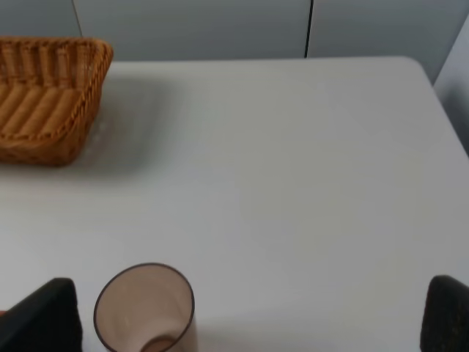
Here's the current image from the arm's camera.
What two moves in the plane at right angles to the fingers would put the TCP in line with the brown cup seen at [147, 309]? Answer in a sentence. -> Lining up the fingers on the brown cup seen at [147, 309] means moving them 2.9 inches to the left and 6.2 inches down.
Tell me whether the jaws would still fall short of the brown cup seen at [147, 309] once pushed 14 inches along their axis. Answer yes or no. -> No
